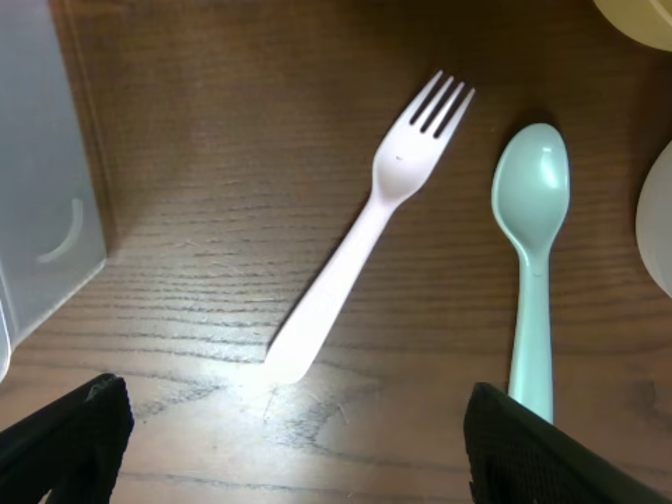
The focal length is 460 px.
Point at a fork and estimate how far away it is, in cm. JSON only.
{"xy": [422, 132], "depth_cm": 19.7}
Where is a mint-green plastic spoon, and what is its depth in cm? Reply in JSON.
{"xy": [529, 189], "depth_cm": 19.6}
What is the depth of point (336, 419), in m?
0.240
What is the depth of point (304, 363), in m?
0.231
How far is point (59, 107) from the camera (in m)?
0.202
